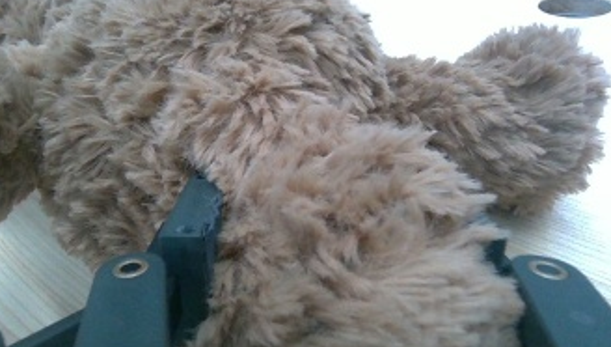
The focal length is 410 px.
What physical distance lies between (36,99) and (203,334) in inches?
3.13

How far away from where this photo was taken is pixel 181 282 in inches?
2.68

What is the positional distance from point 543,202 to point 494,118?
0.044 metres

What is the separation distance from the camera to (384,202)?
73mm

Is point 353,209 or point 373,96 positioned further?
point 373,96

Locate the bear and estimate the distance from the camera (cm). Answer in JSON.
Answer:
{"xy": [257, 73], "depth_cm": 9.1}

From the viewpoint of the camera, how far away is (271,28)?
0.097 metres

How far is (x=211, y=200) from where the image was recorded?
77 millimetres

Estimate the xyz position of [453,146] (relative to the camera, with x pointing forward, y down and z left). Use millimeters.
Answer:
(150, -10, -53)

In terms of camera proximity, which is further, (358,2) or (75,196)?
(358,2)

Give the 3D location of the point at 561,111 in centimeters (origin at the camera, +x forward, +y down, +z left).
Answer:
(14.1, -2.1, -8.5)

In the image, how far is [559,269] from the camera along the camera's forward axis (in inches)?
2.83

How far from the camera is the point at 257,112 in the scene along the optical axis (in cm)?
8.6

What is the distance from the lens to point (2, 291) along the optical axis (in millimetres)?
177

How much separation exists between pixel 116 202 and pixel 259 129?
40mm

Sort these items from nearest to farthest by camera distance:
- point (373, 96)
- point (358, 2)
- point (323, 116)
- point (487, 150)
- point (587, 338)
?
1. point (587, 338)
2. point (323, 116)
3. point (373, 96)
4. point (487, 150)
5. point (358, 2)

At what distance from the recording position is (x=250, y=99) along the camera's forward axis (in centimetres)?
8.8
